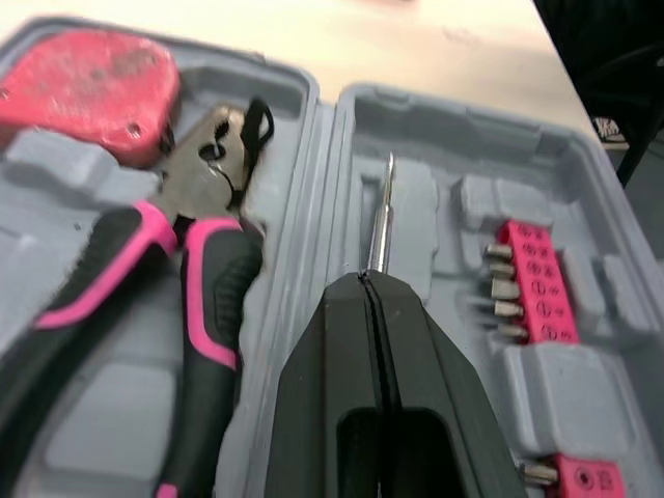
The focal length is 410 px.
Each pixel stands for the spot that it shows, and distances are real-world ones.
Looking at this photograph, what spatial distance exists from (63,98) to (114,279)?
8.2 centimetres

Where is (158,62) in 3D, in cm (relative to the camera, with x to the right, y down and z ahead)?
(-6.8, -7.4, 16.0)

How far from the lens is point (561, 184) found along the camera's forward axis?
0.592 feet

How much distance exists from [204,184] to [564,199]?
0.496ft

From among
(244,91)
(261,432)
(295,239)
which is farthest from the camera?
(244,91)

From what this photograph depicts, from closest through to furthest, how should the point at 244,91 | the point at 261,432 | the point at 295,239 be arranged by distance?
the point at 261,432 < the point at 295,239 < the point at 244,91

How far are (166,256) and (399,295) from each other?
75 mm

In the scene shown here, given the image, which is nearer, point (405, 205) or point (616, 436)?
point (616, 436)

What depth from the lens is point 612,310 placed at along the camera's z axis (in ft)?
0.443

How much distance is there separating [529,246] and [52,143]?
164mm

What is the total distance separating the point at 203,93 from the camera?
0.170m

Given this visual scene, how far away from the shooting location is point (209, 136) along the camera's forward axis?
0.143m

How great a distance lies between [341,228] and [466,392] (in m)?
0.081

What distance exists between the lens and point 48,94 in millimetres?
144

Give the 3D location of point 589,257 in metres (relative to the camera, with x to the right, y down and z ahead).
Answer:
(0.097, 0.003, 0.151)

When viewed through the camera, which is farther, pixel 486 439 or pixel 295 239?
pixel 295 239

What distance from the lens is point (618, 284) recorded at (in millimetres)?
138

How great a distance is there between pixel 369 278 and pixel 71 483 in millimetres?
82

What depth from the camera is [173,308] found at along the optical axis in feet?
0.386

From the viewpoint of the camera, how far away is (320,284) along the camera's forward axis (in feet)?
0.393

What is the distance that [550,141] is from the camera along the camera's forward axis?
0.175 m

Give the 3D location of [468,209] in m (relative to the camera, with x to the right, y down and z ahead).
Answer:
(0.051, -0.015, 0.148)

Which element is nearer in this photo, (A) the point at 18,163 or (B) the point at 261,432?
(B) the point at 261,432
